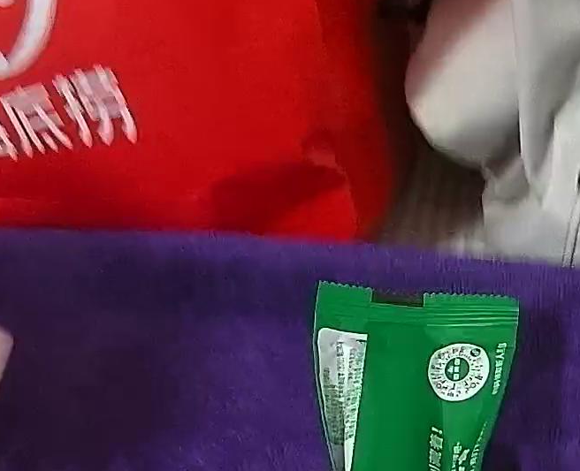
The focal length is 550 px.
> Find the real distance, not the image one, between the surface at x=100, y=358 and the surface at x=368, y=338.
12.7cm
> Give me the range from the camera to the surface at x=380, y=140.
19.9cm
> Need depth of the surface at x=545, y=379 from the camera.
14.1cm
> Is the surface at x=362, y=358 less than 6cm out from the lens? True or false?
false
> The surface at x=368, y=338 or the surface at x=100, y=358, farther from camera?
the surface at x=100, y=358
> Judging from the image, how far is the surface at x=380, y=140 from the surface at x=362, y=358?
9.8cm
